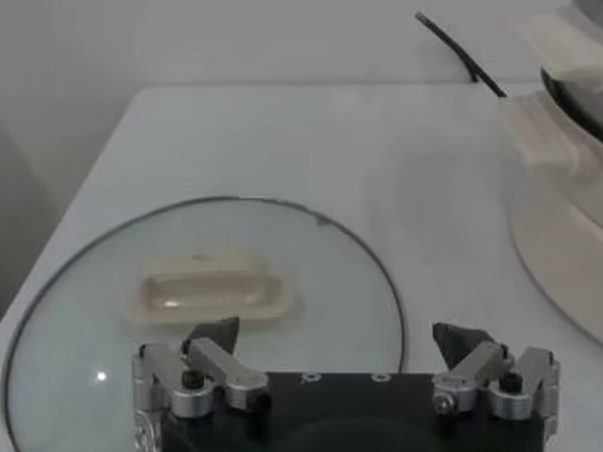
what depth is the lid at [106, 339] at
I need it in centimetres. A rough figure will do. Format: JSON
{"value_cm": 35}
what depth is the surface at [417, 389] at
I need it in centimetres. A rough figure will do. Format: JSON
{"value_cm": 16}
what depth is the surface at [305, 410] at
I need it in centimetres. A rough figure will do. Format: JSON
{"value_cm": 15}
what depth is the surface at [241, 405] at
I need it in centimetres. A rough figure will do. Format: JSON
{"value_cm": 15}
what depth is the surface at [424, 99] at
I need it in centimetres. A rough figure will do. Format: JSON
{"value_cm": 61}
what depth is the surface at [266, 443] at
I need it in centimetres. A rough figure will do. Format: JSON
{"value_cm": 14}
